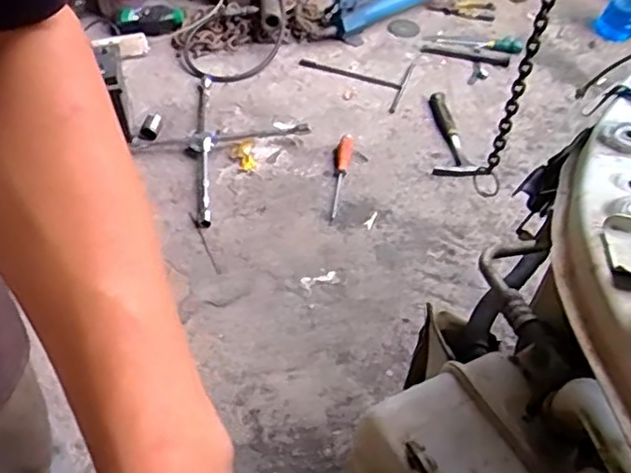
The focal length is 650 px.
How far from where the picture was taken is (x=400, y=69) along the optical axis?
1928mm

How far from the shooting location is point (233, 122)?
5.794 feet

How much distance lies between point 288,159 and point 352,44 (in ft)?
2.09

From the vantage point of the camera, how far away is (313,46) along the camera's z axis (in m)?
2.07

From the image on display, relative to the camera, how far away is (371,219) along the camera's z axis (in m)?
1.49

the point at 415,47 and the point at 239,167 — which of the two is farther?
the point at 415,47

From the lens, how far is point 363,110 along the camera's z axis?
1.79 meters

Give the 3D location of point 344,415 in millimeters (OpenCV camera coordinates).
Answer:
(51, 316, 1149)

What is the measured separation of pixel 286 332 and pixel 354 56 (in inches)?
40.47

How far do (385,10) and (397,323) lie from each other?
1303mm

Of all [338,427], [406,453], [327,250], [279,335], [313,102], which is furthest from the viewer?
[313,102]

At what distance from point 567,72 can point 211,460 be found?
1.85 metres

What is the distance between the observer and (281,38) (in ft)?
6.79

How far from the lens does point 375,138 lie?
5.598ft

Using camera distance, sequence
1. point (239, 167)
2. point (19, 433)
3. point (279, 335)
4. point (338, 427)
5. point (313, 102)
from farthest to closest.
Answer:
point (313, 102)
point (239, 167)
point (279, 335)
point (338, 427)
point (19, 433)

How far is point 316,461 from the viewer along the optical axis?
1110mm

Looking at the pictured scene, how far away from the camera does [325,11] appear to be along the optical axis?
2.10 metres

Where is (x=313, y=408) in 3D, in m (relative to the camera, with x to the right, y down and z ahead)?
(-0.003, 0.309, 1.163)

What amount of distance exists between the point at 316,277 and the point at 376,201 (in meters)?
0.28

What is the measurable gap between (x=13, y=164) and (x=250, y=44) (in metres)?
1.88

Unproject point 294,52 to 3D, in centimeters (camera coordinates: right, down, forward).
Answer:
(-6.5, -57.8, 204.3)

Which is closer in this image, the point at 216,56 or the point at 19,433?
the point at 19,433

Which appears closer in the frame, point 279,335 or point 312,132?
point 279,335
